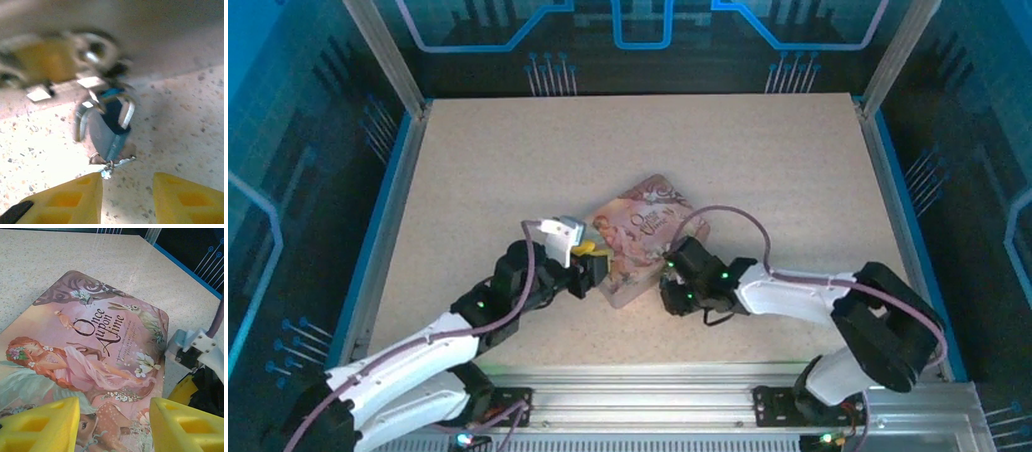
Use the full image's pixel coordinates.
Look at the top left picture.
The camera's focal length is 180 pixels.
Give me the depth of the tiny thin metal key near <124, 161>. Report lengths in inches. 4.1
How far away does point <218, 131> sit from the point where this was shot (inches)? 3.6
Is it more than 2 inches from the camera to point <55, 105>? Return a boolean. true
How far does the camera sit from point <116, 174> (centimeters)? 10.6
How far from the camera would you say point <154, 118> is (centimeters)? 9.9
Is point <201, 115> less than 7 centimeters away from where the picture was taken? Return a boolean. false
